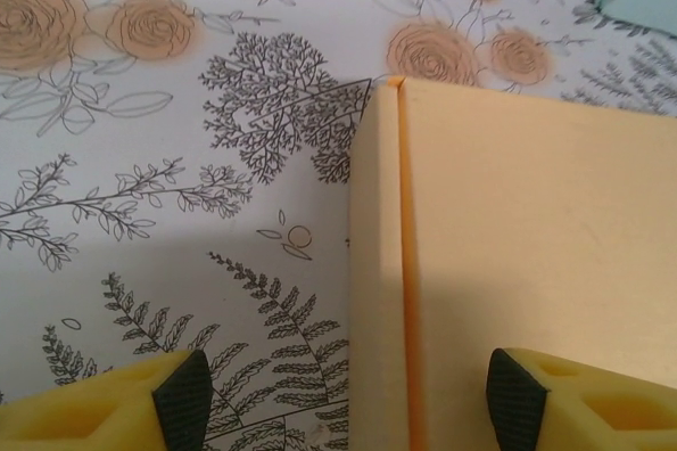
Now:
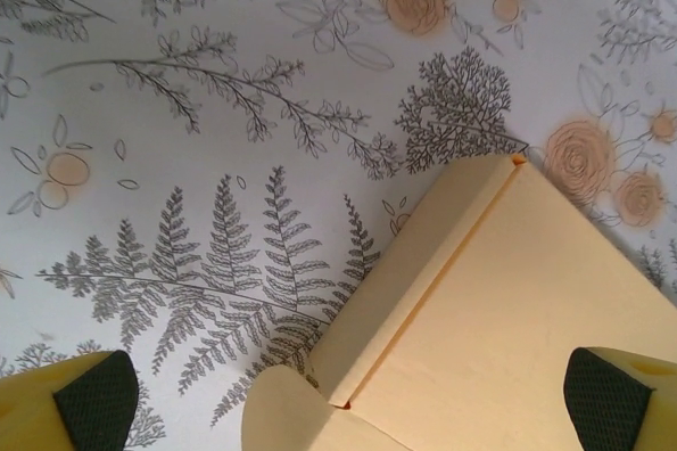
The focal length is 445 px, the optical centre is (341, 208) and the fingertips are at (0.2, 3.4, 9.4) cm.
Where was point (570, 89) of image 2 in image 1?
[371, 8]
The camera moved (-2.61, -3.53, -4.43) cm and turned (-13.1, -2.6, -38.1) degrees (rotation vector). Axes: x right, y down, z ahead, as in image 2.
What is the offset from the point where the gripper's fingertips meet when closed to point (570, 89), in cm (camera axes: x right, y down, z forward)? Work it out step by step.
Same point in image 1: (371, 8)
Lens distortion: small
Without the rotation = (371, 8) rotated by (13.1, 2.6, 38.1) degrees = (565, -45)
Parallax in y = -45 - 89 = -134 px
Pixels from centre = -45 - 208 = -253 px
Depth = (focal length * move down - pixels from centre * move ahead) / parallax = (445 * (-3.53) - (-253) * (-4.43)) / (-134) = (-1570.85 - 1120.79) / (-134) = -2691.64 / (-134) = 20.1 cm
Right of the camera: about 10.5 cm
Down from the camera: about -5.4 cm
From the fingertips = (right, down, depth) - fingertips = (10.5, -5.4, 20.1) - (0.2, 3.4, 9.4) = (10.3, -8.8, 10.7) cm
Would the fingertips close on that exact spot? no
